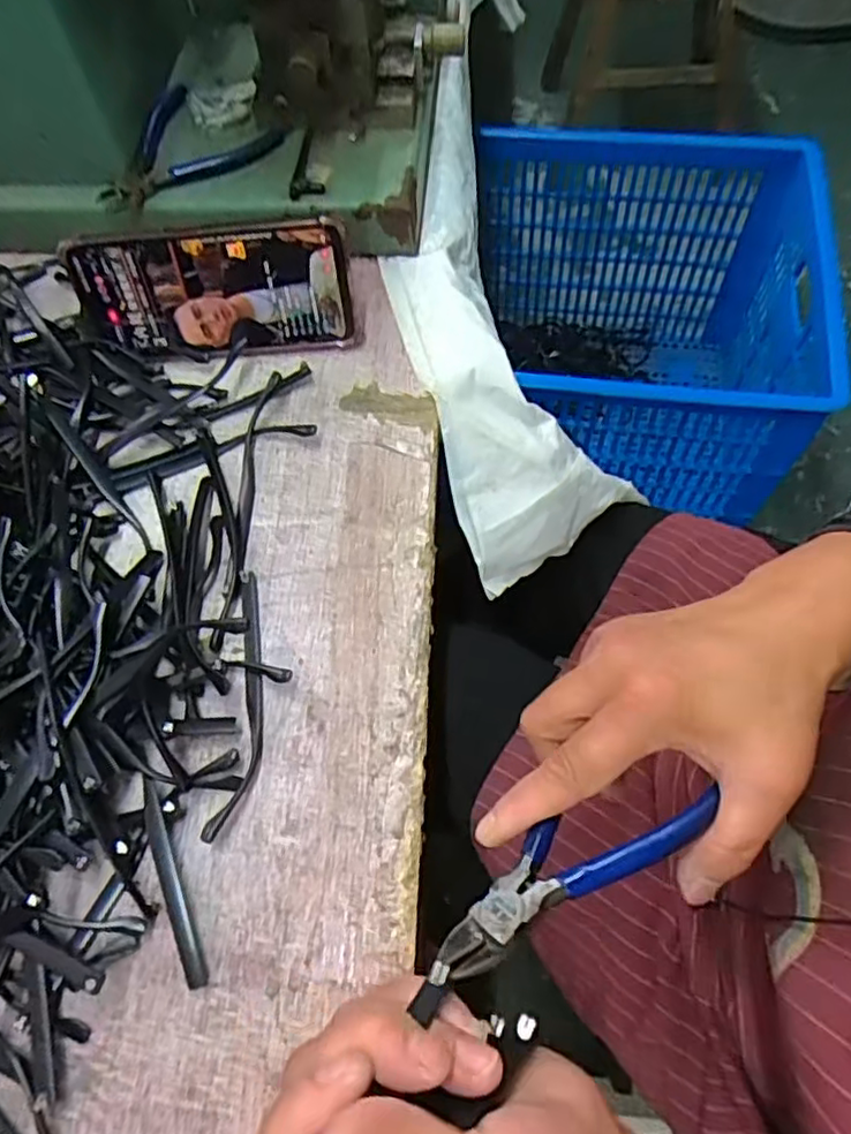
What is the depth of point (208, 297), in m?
0.43
